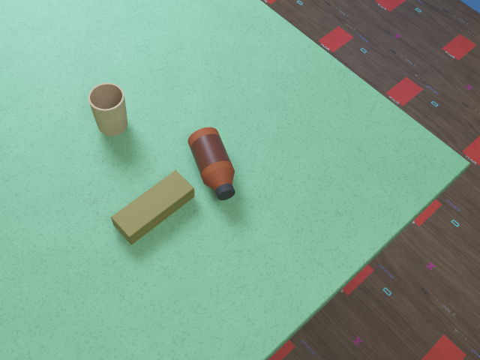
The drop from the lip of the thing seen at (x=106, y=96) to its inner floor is 72 millimetres.
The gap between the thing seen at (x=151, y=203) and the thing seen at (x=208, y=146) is 20 millimetres.
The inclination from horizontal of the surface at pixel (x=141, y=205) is 0 deg.
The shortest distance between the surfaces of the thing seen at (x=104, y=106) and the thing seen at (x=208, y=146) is 119 millimetres.
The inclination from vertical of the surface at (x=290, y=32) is 90 deg.
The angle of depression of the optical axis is 59 deg.
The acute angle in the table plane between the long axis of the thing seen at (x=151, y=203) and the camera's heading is 42 deg.
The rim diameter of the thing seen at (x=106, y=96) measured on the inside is 53 millimetres.
